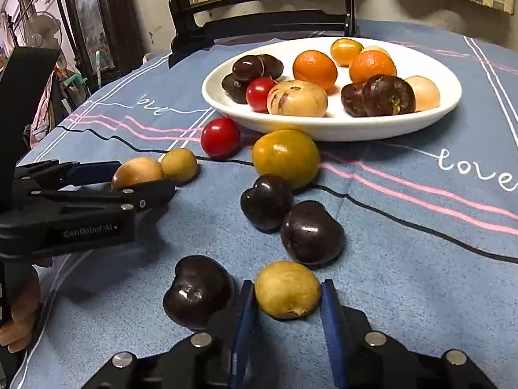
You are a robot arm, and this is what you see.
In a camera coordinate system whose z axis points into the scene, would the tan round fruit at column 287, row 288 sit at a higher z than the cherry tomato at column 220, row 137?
No.
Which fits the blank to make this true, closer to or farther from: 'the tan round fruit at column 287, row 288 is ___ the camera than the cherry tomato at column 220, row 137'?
Closer to.
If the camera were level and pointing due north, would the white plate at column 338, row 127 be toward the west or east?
East.
